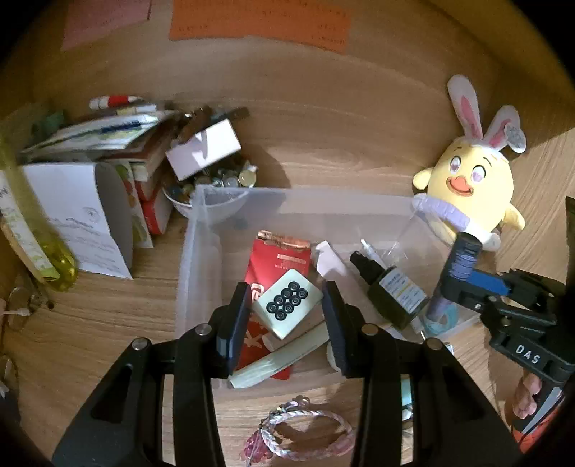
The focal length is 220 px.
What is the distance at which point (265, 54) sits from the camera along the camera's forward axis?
191mm

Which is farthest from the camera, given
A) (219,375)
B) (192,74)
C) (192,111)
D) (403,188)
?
(403,188)

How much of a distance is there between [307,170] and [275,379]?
0.890 ft

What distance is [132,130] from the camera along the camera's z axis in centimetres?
13.2

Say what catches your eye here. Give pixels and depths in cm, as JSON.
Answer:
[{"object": "mahjong tile", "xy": [290, 303], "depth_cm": 11.3}]

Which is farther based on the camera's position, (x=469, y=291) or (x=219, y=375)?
(x=469, y=291)

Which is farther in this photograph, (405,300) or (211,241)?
(211,241)

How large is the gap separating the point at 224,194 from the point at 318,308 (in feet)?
0.420

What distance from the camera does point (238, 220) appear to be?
0.213 meters

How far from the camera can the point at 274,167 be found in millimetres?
303

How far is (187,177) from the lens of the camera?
0.209m

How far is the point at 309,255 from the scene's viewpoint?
0.684 ft

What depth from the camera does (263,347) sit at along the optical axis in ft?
0.495

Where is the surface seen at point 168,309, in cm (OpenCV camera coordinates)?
(-11.1, 7.1, 17.5)

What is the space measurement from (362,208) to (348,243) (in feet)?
0.176

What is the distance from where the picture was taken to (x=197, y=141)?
0.619 feet

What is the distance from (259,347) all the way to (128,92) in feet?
1.036

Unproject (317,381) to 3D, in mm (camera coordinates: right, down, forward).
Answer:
(25, 123, 151)
